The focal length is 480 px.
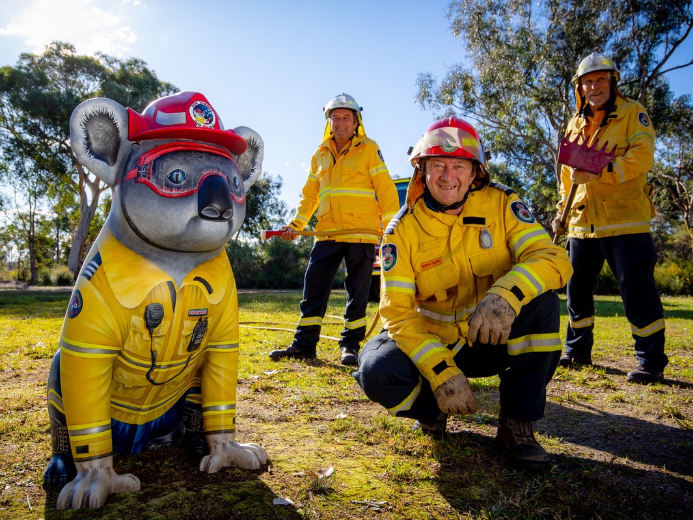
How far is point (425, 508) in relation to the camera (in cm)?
206

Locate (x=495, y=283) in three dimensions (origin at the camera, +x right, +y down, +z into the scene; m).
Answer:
(0.74, 0.12, 2.44)

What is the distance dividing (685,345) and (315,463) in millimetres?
5898

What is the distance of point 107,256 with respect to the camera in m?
2.11

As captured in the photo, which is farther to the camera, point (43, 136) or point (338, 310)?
point (43, 136)

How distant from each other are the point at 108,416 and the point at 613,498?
2.27m

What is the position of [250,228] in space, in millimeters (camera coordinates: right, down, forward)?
(-5854, -1934, 28591)

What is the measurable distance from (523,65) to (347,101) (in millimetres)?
16624

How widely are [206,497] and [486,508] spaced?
1211 mm

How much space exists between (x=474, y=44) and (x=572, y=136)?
58.8 feet

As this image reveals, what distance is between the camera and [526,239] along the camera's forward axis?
2.65 m

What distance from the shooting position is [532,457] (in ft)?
7.90

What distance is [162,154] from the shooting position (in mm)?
2161

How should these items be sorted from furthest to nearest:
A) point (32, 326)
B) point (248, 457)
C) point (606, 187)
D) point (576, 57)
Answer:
point (576, 57), point (32, 326), point (606, 187), point (248, 457)

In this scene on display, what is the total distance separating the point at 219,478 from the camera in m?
2.29

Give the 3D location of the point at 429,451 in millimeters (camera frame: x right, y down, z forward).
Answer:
(459, 1065, 2675)

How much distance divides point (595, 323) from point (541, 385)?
7261mm

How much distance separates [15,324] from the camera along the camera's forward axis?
296 inches

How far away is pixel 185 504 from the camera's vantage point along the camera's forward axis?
201cm

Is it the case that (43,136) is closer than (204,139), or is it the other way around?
(204,139)

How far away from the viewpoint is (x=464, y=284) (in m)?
2.74

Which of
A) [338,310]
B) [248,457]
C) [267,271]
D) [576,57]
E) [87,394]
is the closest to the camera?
[87,394]

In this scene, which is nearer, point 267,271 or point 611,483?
point 611,483
